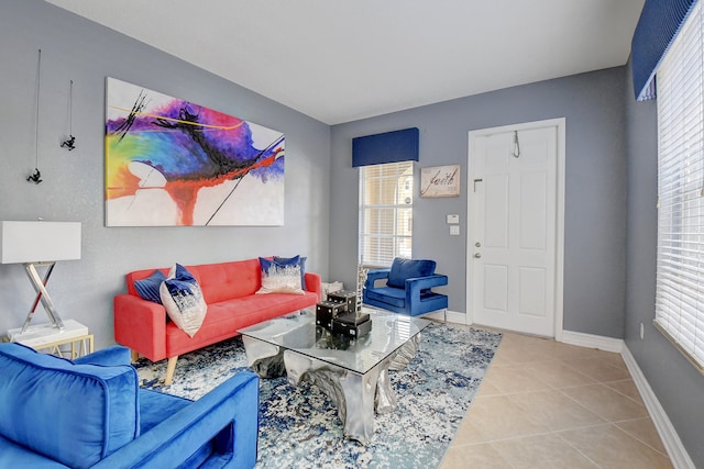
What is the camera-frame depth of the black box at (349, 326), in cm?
215.6
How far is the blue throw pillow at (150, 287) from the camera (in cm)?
249.6
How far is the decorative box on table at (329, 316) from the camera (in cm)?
226.4
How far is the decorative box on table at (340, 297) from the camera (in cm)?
229.9
